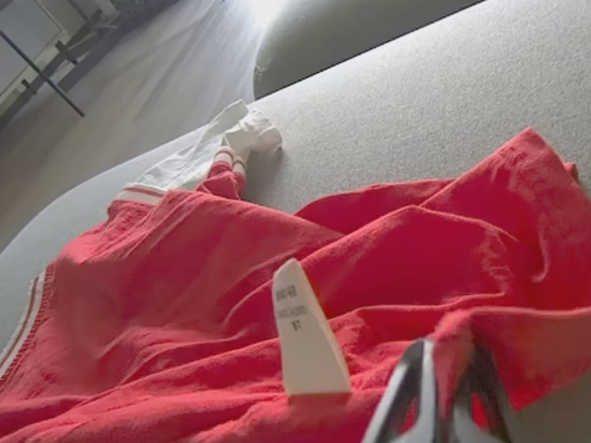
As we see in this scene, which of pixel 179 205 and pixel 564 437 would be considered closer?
pixel 564 437

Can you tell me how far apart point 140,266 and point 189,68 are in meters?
1.736

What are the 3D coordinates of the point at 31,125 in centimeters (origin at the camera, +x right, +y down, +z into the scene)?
(-95.7, -35.2, 256.9)

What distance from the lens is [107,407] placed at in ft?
0.867

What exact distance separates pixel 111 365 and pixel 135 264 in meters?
0.058

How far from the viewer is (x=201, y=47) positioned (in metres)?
2.087

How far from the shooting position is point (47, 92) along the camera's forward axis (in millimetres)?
2809

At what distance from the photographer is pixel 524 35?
14.10 inches

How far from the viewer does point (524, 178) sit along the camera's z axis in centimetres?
23.8

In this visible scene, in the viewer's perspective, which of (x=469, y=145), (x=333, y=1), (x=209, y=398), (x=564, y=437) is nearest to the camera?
(x=564, y=437)

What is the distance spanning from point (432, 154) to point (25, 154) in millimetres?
2261

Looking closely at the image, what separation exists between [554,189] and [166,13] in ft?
8.632

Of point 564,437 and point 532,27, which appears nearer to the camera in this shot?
point 564,437

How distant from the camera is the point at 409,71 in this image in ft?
1.357

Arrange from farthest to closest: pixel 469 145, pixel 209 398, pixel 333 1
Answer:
pixel 333 1 > pixel 469 145 > pixel 209 398

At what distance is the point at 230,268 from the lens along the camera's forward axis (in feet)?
1.057

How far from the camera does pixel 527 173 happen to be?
23.8 cm

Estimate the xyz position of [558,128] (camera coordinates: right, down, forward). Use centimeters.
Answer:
(12.5, -4.5, 27.8)

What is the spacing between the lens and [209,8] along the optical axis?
7.756ft

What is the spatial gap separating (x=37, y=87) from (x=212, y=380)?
293.6cm

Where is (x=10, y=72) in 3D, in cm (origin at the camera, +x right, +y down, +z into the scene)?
(-100.9, -53.8, 252.1)

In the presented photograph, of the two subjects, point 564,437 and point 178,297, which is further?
point 178,297

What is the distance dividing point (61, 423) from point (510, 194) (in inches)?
8.22
